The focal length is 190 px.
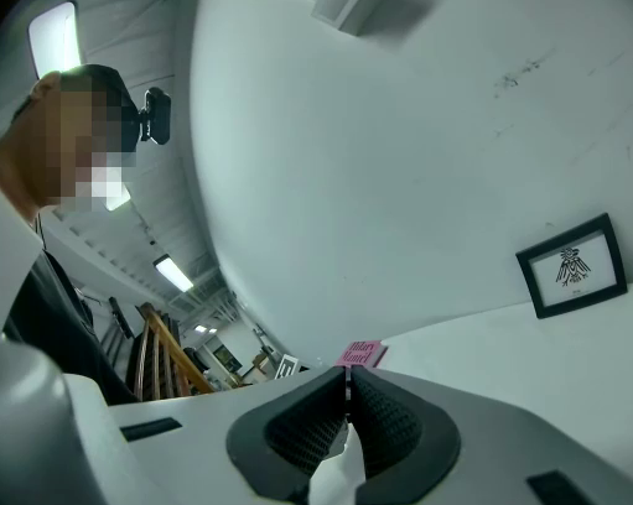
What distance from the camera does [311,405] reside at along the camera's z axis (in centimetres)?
6.9

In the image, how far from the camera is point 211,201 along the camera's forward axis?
1327 mm

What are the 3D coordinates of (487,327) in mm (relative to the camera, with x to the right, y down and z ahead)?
(313, 133, 242)

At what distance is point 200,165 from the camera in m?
1.135

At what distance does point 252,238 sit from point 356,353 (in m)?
0.818

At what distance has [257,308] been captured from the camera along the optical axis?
2409 mm

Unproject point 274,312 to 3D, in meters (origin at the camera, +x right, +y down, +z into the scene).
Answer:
(-0.409, 0.561, 1.719)

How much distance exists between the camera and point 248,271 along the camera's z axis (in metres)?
1.570

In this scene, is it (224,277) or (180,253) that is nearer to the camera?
(180,253)

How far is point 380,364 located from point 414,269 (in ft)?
0.851

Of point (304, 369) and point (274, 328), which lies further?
point (274, 328)

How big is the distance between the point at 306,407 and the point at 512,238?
34.4 centimetres

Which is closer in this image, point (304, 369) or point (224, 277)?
point (304, 369)

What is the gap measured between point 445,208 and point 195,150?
1.422m

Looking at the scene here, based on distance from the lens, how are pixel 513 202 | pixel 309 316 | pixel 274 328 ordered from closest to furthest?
pixel 513 202
pixel 309 316
pixel 274 328

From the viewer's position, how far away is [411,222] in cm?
32.9

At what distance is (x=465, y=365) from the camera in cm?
21.8

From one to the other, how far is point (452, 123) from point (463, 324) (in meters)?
0.373

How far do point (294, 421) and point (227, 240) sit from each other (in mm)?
1701

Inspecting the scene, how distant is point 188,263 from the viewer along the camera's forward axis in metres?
2.935

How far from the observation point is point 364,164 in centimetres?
34.3

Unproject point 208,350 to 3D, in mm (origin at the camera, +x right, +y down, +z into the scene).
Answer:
(-3070, 2617, 4508)

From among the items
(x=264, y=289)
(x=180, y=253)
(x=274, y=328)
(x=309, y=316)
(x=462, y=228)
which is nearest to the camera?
(x=462, y=228)
